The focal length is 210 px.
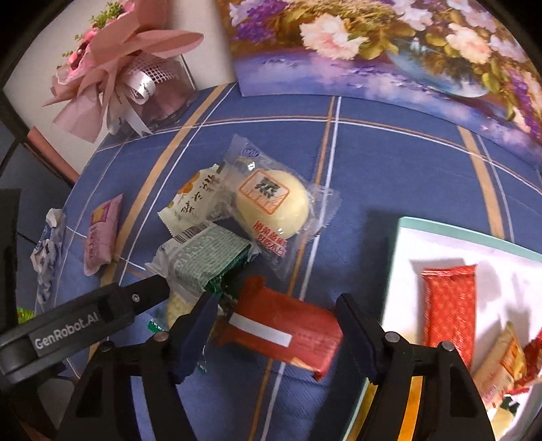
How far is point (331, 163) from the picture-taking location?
19.0cm

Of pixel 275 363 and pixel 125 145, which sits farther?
pixel 125 145

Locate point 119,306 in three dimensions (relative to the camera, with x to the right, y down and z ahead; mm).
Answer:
(-68, 30, 69)

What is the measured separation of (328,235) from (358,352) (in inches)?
4.01

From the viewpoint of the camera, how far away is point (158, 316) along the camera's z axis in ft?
0.534

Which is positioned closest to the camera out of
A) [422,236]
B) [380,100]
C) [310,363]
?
[310,363]

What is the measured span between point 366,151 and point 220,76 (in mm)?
337

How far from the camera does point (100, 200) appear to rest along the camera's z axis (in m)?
0.267

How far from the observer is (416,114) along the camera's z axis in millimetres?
199

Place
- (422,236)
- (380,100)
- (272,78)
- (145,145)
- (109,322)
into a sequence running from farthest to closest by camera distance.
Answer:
(145,145), (272,78), (380,100), (422,236), (109,322)

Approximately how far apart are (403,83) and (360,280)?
265 mm

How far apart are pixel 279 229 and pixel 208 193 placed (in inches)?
3.38

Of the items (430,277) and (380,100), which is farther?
(380,100)

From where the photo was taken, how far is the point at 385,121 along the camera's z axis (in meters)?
0.202

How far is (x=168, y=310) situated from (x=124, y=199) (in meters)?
0.205

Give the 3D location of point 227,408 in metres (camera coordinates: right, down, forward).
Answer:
(-0.037, 0.134, 0.120)

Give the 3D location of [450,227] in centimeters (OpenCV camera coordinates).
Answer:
(12.9, -0.8, 11.2)

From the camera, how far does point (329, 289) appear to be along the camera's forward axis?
145 mm

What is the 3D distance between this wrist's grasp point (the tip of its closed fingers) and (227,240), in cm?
5.4

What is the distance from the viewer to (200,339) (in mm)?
81

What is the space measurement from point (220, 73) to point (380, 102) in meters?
0.306

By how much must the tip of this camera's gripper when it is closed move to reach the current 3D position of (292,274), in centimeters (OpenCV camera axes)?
(1.2, -0.9, 2.6)

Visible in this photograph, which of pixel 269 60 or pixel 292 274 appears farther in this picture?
pixel 269 60

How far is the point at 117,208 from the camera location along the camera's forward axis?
0.716 ft

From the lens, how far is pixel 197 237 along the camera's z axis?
5.69 inches

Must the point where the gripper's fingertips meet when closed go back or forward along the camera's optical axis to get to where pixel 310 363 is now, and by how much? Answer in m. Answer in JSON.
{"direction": "back", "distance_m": 0.023}

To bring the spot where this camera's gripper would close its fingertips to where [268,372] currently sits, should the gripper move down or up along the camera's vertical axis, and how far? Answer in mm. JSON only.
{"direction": "down", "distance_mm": 61}
